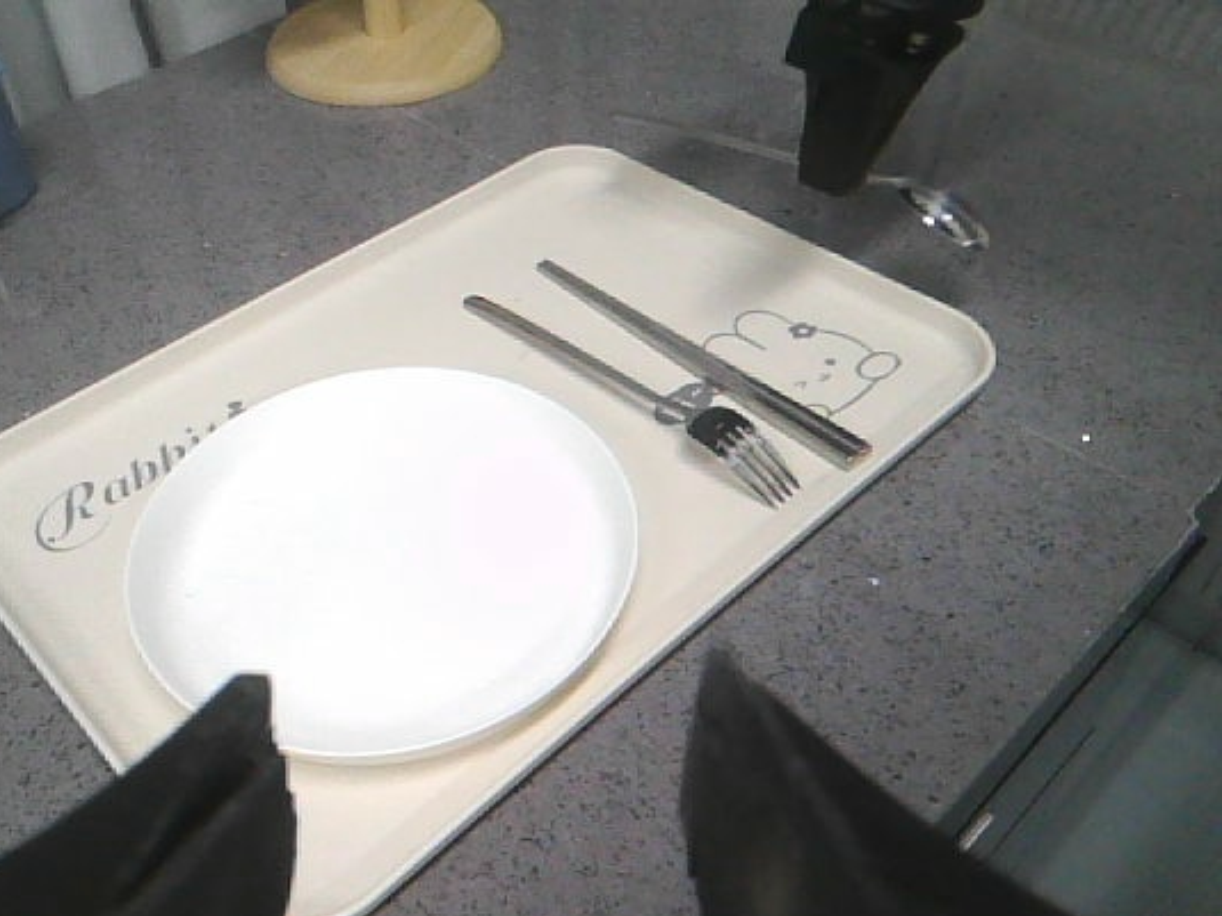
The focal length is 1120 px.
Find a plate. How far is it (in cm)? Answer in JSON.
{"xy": [396, 542], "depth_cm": 41.9}
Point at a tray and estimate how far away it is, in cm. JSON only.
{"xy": [35, 508], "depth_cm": 45.0}
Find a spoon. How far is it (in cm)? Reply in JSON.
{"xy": [944, 211], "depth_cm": 53.3}
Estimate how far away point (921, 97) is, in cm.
63.0
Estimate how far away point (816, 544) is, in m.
0.411
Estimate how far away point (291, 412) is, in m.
0.456
